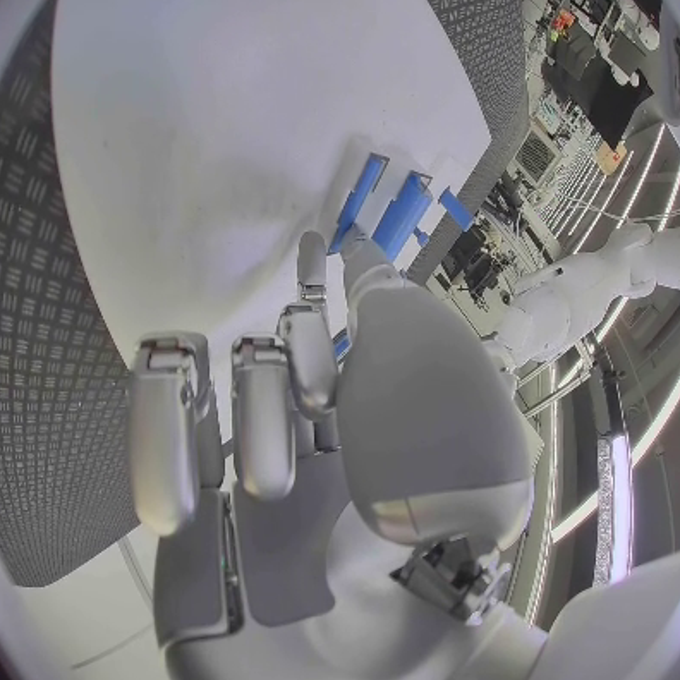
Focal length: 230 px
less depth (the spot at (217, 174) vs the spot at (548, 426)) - The spot at (217, 174)
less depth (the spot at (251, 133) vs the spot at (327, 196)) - The spot at (251, 133)
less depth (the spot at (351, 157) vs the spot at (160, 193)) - The spot at (160, 193)
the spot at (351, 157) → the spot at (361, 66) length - 0.038 m
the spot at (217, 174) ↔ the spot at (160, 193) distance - 0.020 m
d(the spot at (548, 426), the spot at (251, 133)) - 2.989 m
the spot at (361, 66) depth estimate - 0.064 m
